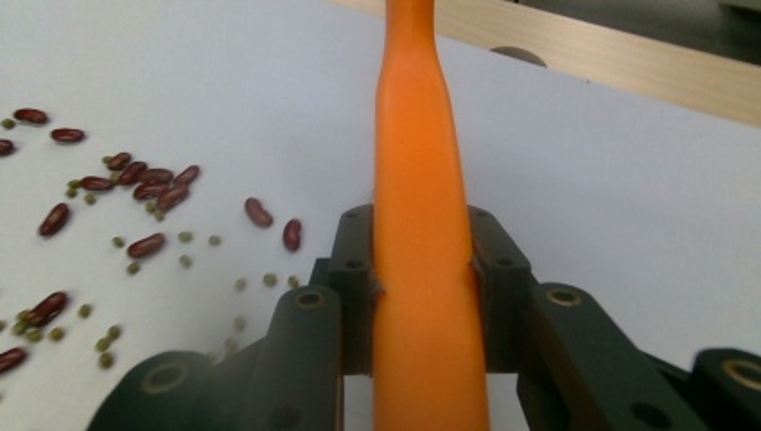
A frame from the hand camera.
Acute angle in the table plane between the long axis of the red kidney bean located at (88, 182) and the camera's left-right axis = 1 degree
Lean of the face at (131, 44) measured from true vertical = 90 degrees
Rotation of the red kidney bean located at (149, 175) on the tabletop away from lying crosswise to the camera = 1 degree
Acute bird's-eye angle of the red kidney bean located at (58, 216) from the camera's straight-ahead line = 10 degrees
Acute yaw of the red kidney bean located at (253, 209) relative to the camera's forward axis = 48 degrees
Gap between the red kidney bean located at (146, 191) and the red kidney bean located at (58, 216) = 2.8 cm
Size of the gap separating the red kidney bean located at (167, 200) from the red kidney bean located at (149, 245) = 1.5 cm
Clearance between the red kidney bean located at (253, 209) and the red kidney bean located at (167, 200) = 3.1 cm
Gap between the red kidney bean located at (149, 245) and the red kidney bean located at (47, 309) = 2.6 cm
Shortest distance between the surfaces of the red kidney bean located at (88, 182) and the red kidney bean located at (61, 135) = 3.0 cm
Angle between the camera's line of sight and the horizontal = 58 degrees
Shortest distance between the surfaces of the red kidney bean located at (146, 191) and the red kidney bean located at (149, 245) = 2.3 cm
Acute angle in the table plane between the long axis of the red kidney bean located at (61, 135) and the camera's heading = 86 degrees
